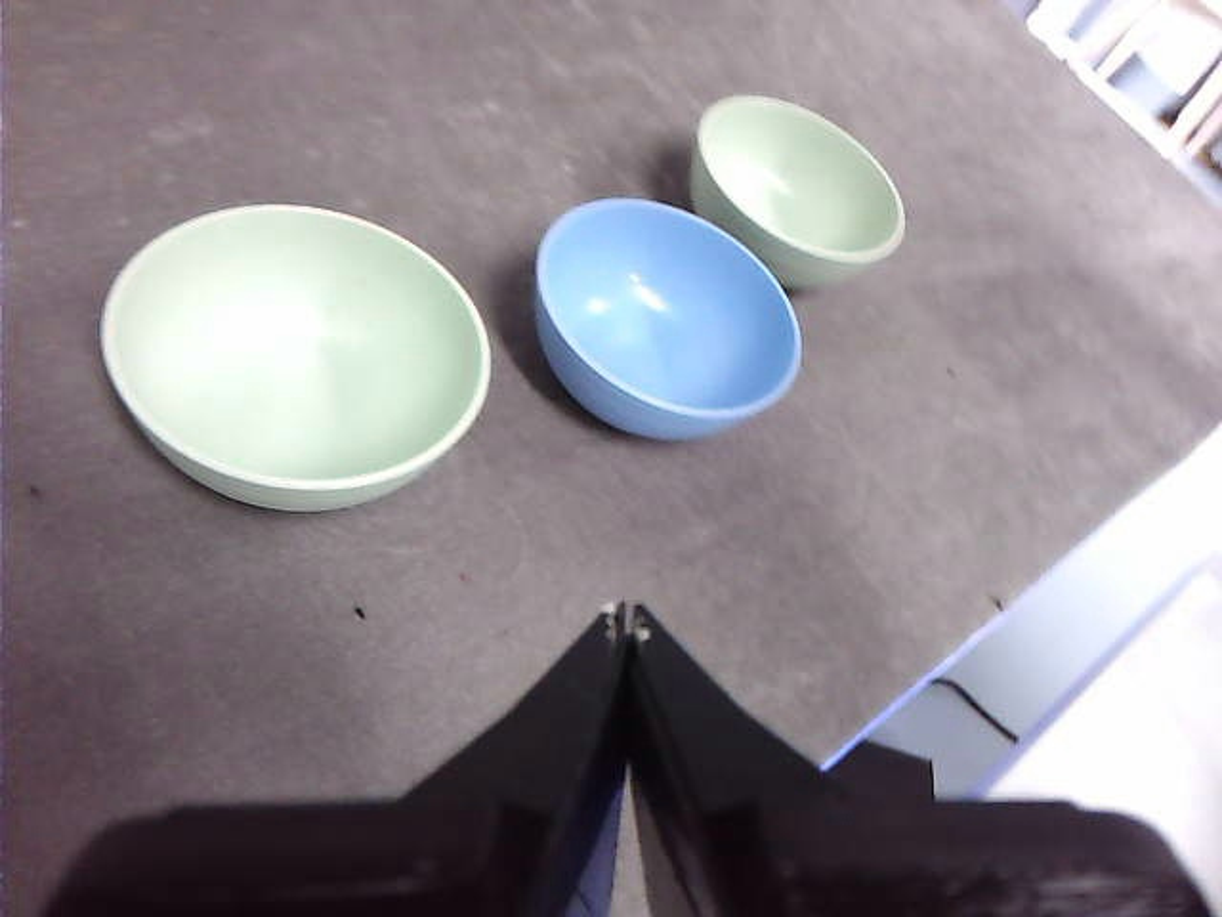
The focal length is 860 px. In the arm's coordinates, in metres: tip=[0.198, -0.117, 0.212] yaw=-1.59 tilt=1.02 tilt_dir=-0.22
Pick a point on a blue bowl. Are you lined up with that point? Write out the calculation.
Blue bowl: pixel (665, 318)
Spot straight below the gripper: (431, 894)
Offset right in the image ≈ 0.087 m
Offset up in the image ≈ 0.290 m
Image right, in the arm's axes = (cos(yaw), sin(yaw)) = (cos(-1.59), sin(-1.59)) = (-0.019, -1.000)
Image up, in the arm's axes = (-sin(yaw), cos(yaw)) = (1.000, -0.019)
Move = offset right × image right + offset up × image up = 0.087 × (-0.019, -1.000) + 0.290 × (1.000, -0.019) = (0.288, -0.093) m
Goal = tip + move = (0.198, -0.117) + (0.288, -0.093) = (0.486, -0.210) m
Length of the move = √(0.288² + (-0.093)²) = 0.303 m
Lined up (within 0.02 m)? 0.303 ≥ 0.02, so no
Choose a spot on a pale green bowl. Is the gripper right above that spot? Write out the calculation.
Pale green bowl: pixel (294, 354)
Spot straight below the gripper: (431, 894)
Offset right in the image ≈ -0.090 m
Offset up in the image ≈ 0.209 m
Image right, in the arm's axes = (cos(yaw), sin(yaw)) = (cos(-1.59), sin(-1.59)) = (-0.019, -1.000)
Image up, in the arm's axes = (-sin(yaw), cos(yaw)) = (1.000, -0.019)
Move = offset right × image right + offset up × image up = -0.090 × (-0.019, -1.000) + 0.209 × (1.000, -0.019) = (0.211, 0.086) m
Goal = tip + move = (0.198, -0.117) + (0.211, 0.086) = (0.409, -0.031) m
Length of the move = √(0.211² + 0.086²) = 0.228 m
Lined up (within 0.02 m)? 0.228 ≥ 0.02, so no
